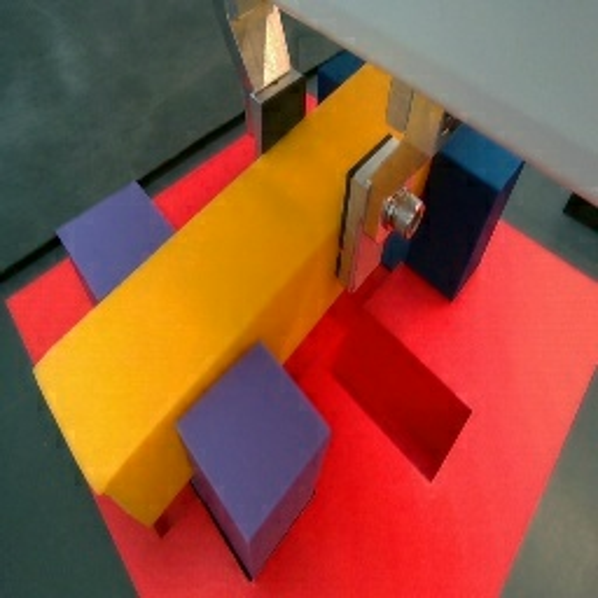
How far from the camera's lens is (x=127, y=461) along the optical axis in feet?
0.288

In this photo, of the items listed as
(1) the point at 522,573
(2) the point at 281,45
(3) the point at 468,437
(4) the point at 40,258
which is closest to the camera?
(2) the point at 281,45

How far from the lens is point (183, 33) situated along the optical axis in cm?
33.8

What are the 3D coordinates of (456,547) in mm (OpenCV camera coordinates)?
(61, 68, 133)

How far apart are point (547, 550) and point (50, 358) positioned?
0.735 feet

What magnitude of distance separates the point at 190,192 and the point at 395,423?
0.163 m

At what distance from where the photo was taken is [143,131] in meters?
0.320

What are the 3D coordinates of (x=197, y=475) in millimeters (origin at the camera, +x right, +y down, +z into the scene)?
(-28, 39, 110)

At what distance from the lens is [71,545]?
0.184 meters

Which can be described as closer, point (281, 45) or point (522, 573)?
point (281, 45)

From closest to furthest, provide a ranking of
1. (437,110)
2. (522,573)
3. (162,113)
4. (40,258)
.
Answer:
1. (437,110)
2. (522,573)
3. (40,258)
4. (162,113)

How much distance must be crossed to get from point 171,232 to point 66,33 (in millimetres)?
252

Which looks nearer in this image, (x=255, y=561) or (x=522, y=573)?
(x=255, y=561)

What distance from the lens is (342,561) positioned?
13.1cm

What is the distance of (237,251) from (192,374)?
0.109ft

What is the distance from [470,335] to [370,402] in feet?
0.206

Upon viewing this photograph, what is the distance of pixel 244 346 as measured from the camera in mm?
107

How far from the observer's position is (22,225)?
27.6 centimetres

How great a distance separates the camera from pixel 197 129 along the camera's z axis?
345mm

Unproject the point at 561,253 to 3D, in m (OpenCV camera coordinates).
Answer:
(0.207, -0.028, 0.278)

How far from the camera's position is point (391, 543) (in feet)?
0.440

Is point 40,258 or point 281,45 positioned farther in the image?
point 40,258

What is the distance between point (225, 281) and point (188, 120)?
0.273m
